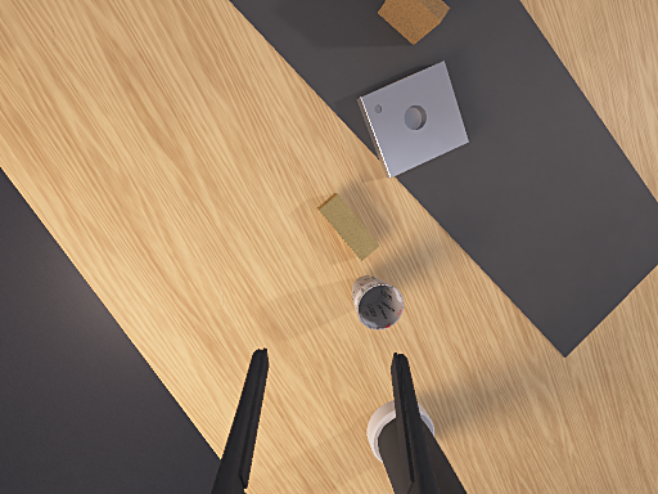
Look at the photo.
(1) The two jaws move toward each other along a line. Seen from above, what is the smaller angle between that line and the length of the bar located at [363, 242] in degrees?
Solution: 49 degrees.
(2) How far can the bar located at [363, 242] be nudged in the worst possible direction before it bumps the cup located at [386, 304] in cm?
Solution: 2.1 centimeters.
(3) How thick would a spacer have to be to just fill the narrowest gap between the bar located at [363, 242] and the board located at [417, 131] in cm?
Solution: 5.8 centimeters.
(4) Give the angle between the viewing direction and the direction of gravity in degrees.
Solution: 16 degrees.
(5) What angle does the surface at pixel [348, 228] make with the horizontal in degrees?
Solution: 0 degrees.
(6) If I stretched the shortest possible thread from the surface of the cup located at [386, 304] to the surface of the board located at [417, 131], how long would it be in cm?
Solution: 11.5 centimeters.
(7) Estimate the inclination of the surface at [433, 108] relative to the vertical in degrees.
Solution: 90 degrees.
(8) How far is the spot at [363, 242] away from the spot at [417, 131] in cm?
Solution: 13.7 centimeters.
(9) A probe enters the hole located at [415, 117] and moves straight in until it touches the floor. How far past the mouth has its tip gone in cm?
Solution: 1.3 centimeters.
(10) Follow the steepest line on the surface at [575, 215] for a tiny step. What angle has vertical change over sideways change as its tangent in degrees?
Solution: 0 degrees.
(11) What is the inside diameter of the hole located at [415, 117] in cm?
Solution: 2.6 centimeters.
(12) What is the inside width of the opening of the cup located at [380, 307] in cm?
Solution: 5.0 centimeters.
